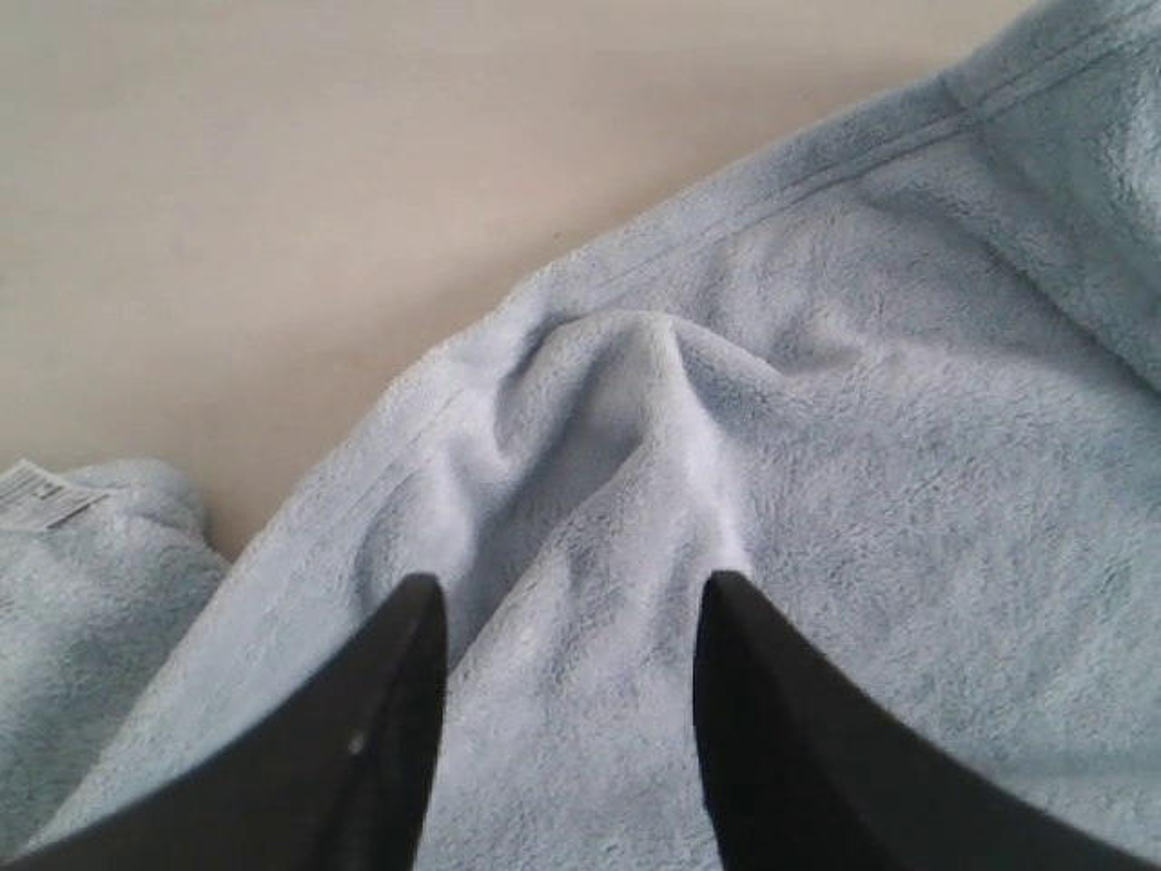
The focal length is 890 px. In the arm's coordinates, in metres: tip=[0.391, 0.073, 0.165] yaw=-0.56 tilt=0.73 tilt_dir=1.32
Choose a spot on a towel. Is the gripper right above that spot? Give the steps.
Towel: at (857, 376)
Where the gripper would land: (703, 678)
Offset right in the image ≈ 0.053 m
Offset up in the image ≈ 0.095 m
Image right, in the arm's axes = (cos(yaw), sin(yaw)) = (cos(-0.56), sin(-0.56)) = (0.847, -0.531)
Image up, in the arm's axes = (-sin(yaw), cos(yaw)) = (0.531, 0.847)
Move = offset right × image right + offset up × image up = 0.053 × (0.847, -0.531) + 0.095 × (0.531, 0.847) = (0.095, 0.052) m
New position = tip + move = (0.391, 0.073) + (0.095, 0.052) = (0.486, 0.125) m
Distance to move = √(0.095² + 0.052²) = 0.108 m
Lined up (within 0.02 m)? 0.108 ≥ 0.02, so no
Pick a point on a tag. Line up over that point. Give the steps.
Tag: at (39, 499)
Where the gripper would land: (703, 678)
Offset right in the image ≈ -0.217 m
Offset up in the image ≈ 0.055 m
Image right, in the arm's axes = (cos(yaw), sin(yaw)) = (cos(-0.56), sin(-0.56)) = (0.847, -0.531)
Image up, in the arm's axes = (-sin(yaw), cos(yaw)) = (0.531, 0.847)
Move = offset right × image right + offset up × image up = -0.217 × (0.847, -0.531) + 0.055 × (0.531, 0.847) = (-0.155, 0.162) m
New position = tip + move = (0.391, 0.073) + (-0.155, 0.162) = (0.236, 0.235) m
Distance to move = √((-0.155)² + 0.162²) = 0.224 m
Lined up before the move (within 0.02 m)? 0.224 ≥ 0.02, so no
